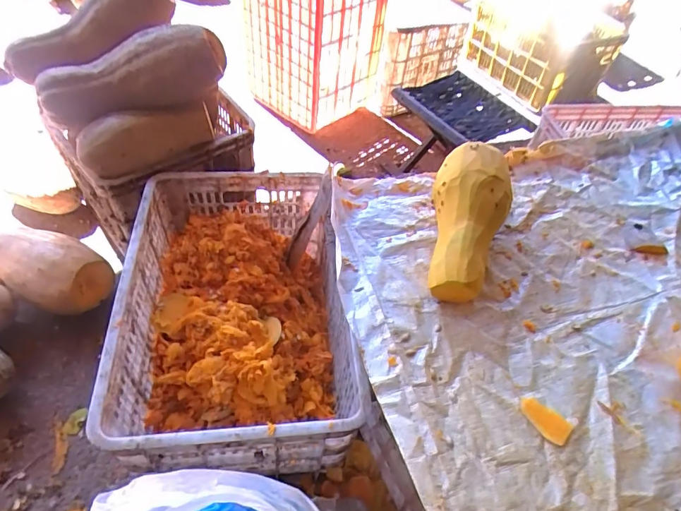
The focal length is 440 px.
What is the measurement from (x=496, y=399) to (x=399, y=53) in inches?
50.53

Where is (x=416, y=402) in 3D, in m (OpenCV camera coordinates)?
(0.091, 0.177, 0.531)

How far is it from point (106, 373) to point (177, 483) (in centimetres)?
23.3

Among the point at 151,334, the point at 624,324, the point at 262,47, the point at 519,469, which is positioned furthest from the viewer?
the point at 262,47

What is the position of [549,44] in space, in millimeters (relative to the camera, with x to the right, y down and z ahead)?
(765, -772, 1619)

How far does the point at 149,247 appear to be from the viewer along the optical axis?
0.818 m

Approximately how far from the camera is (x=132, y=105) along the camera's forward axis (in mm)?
905

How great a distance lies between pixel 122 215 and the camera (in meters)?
0.941

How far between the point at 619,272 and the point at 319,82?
110.5 cm

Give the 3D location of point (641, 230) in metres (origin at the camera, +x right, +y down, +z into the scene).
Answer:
(0.525, -0.044, 0.770)

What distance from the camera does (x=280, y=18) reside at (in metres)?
1.383

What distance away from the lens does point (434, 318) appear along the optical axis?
616 mm

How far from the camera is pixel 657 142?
36.67 inches

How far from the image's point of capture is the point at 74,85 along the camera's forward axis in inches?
34.50

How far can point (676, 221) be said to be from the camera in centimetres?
78.2

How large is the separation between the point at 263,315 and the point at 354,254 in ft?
1.044

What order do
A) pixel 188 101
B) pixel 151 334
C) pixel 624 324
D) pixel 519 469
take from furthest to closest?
pixel 188 101 → pixel 151 334 → pixel 624 324 → pixel 519 469

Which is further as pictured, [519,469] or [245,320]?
[245,320]

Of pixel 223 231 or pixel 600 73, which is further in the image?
pixel 600 73

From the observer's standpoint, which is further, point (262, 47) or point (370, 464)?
point (262, 47)

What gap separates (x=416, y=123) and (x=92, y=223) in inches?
42.80

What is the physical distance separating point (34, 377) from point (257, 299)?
1.567 ft

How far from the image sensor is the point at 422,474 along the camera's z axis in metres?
0.478
